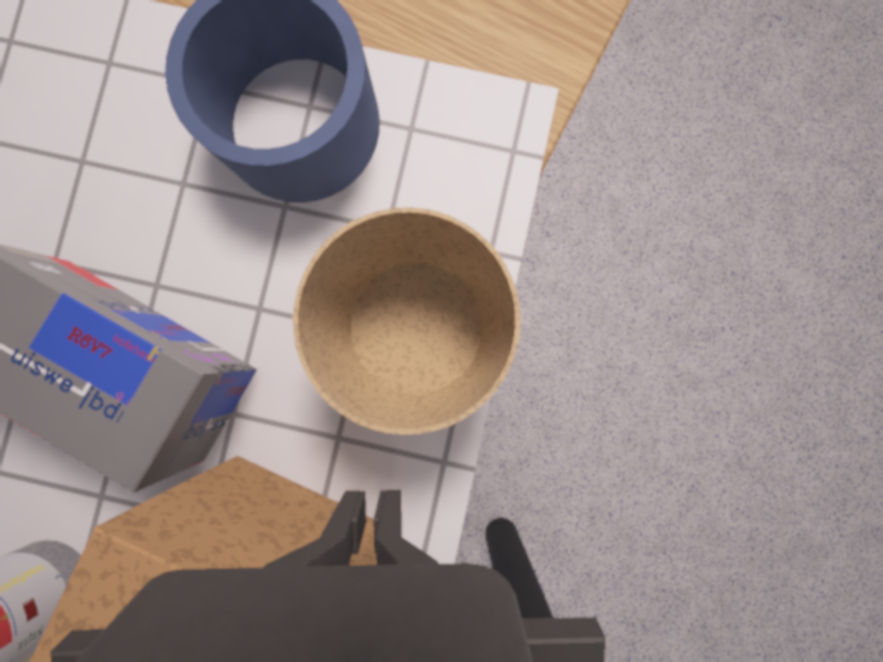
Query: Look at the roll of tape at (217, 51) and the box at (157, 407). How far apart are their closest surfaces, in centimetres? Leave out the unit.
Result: 8.6
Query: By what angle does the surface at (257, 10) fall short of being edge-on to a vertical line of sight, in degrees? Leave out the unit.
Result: 0
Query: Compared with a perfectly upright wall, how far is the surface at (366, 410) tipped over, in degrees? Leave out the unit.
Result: 4
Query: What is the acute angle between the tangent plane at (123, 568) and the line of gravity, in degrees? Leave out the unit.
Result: 90
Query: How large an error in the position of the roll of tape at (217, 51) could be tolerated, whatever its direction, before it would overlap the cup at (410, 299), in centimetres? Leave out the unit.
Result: 4.4
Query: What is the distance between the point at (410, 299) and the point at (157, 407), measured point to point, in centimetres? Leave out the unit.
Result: 12.5
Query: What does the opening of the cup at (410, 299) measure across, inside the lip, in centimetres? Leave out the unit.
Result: 8.7
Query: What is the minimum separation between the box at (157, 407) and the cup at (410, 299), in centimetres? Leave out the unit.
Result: 4.5
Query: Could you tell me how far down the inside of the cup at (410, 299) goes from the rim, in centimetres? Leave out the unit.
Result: 6.0
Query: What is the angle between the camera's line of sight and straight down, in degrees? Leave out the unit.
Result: 3
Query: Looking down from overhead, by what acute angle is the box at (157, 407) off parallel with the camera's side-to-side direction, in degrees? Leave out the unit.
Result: 29
